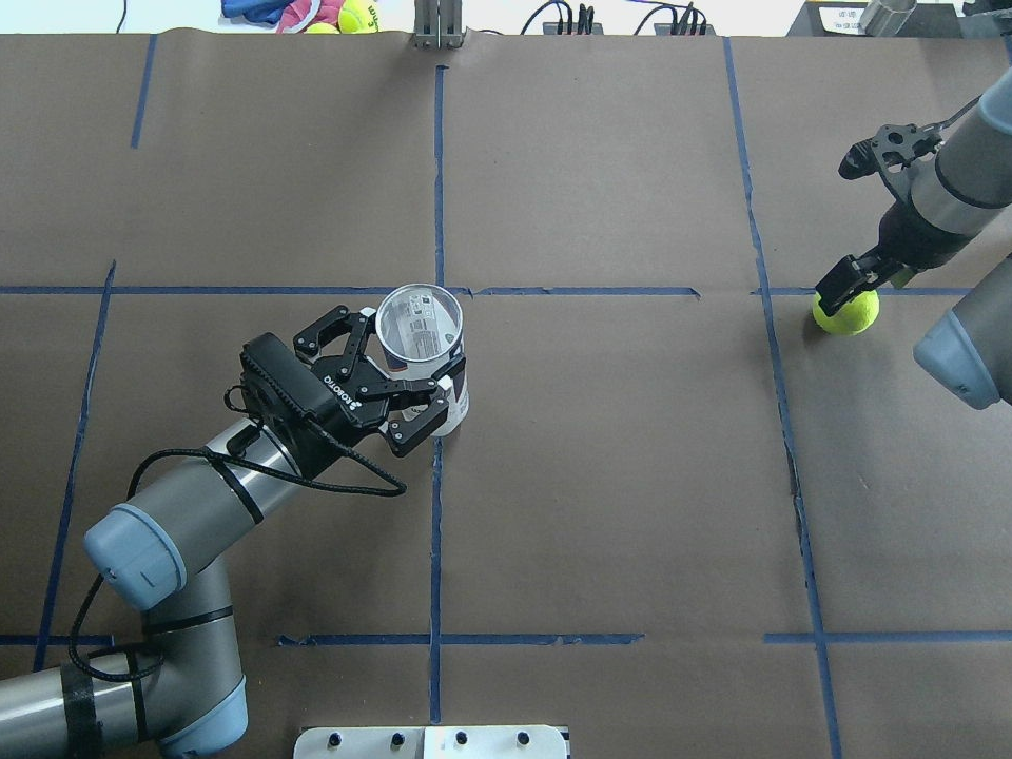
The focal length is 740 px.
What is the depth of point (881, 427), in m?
0.843
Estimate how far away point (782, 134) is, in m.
0.982
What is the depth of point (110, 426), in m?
0.830
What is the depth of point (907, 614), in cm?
76.7
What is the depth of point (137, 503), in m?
0.537
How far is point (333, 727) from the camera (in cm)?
71.9
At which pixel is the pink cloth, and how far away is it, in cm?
(329, 11), 115.4 cm
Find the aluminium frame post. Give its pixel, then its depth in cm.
(436, 22), 99.1 cm
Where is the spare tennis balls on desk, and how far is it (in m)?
(355, 16), 1.112 m
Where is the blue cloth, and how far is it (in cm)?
(258, 13), 117.7 cm
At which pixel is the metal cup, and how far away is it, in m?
(881, 18), 1.072 m
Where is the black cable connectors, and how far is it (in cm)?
(688, 21), 112.4 cm
